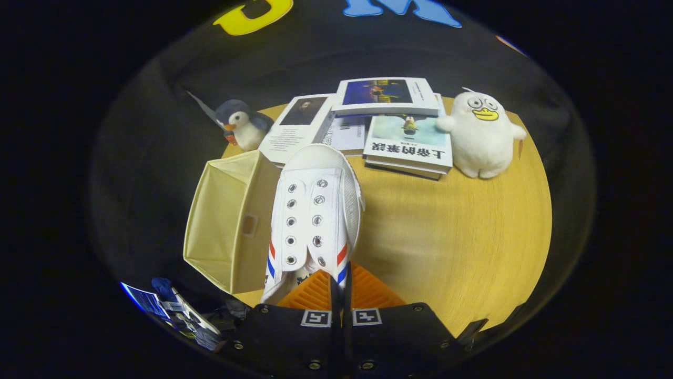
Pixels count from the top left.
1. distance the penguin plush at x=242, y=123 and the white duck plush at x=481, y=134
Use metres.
0.566 metres
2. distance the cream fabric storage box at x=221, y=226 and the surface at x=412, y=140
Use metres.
0.513 metres
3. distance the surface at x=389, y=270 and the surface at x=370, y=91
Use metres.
0.469 metres
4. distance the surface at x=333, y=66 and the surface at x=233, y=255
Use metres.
0.690 metres
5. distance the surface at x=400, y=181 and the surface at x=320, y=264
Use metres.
0.292 metres
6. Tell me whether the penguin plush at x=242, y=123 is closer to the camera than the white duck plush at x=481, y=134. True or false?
false
